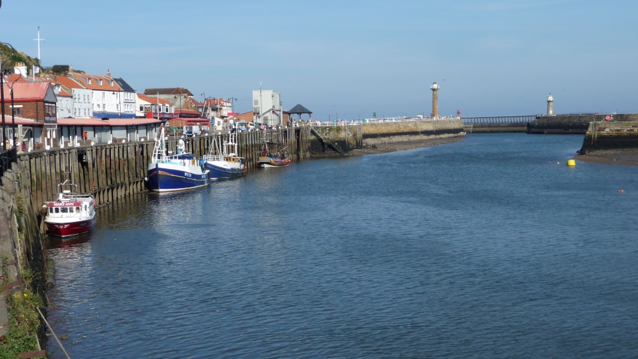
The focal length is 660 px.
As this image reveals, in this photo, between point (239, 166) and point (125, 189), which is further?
point (239, 166)

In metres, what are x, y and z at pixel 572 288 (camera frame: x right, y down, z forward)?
(9.55, 4.11, 24.75)

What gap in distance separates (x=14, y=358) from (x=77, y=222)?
845 inches

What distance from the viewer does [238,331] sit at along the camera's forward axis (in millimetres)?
20656

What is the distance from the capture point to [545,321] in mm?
21281

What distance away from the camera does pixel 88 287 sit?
25.2 m

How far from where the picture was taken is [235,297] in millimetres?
24094

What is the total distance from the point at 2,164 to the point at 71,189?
1437 centimetres

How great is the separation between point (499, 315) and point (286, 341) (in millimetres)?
7325

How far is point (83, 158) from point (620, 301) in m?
34.0

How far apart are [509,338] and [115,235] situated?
2262 centimetres

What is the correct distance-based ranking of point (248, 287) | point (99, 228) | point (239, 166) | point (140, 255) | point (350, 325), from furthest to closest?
point (239, 166)
point (99, 228)
point (140, 255)
point (248, 287)
point (350, 325)

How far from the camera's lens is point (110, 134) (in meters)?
61.6

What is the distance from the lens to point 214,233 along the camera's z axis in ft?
119

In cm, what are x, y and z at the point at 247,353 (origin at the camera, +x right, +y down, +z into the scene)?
(-207, 502, 1894)

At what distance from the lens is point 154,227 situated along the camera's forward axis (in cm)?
3803

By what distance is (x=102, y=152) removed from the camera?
4675 centimetres

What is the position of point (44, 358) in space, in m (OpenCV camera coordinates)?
(-5.87, 3.83, 14.06)

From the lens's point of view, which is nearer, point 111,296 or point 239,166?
point 111,296

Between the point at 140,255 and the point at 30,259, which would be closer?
the point at 30,259

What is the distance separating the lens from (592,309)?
2233 centimetres

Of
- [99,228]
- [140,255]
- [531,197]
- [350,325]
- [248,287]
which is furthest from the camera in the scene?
[531,197]

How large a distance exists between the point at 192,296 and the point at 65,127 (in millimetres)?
35355
